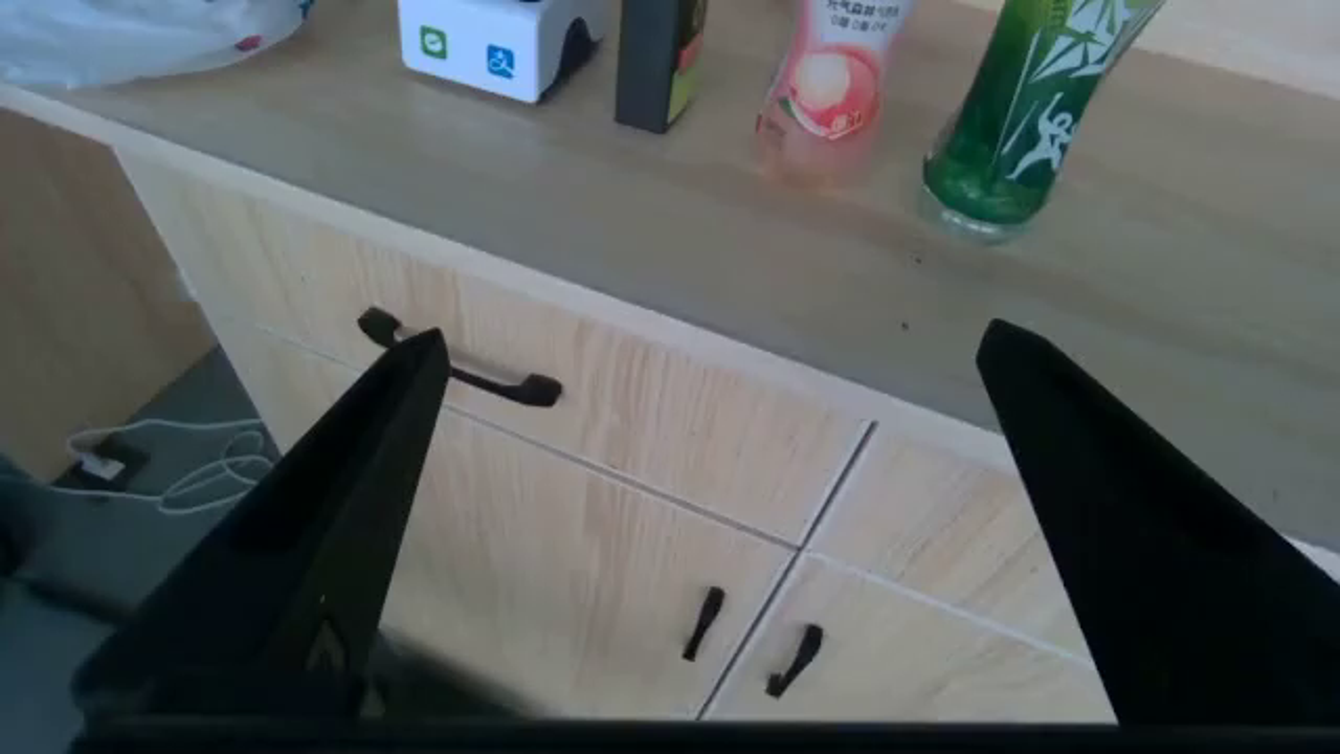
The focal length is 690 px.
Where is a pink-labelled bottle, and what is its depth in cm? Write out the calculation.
Pixel: (817, 126)
Endpoints: (779, 71), (880, 98)
Size in the image = √((880 - 779)² + (98 - 71)²) = 105 px
Physical size ≈ 5.4 cm
Depth = focal length · physical size / size in the image = 690 · 5.4 / 105 = 35.5 cm
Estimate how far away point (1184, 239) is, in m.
0.41
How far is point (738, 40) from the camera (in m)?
0.49
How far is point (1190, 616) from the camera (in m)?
0.08
